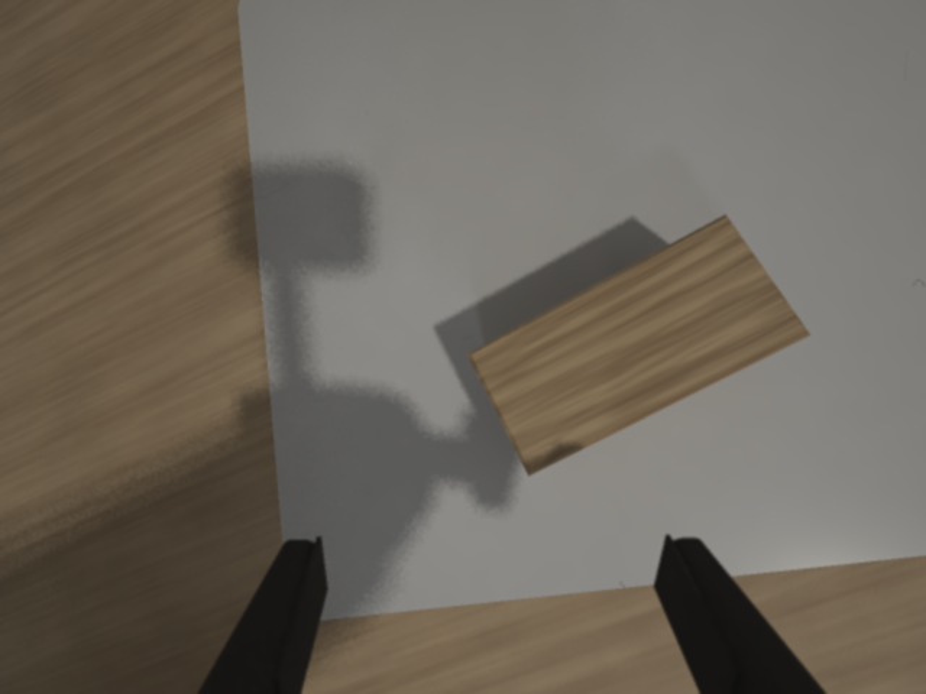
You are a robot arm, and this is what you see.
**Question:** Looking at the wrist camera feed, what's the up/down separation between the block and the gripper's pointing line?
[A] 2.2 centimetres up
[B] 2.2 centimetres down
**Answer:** A

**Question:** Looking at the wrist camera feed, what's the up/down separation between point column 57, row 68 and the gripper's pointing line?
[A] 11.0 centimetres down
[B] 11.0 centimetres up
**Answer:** B

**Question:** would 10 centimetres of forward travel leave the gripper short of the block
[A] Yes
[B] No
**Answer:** B

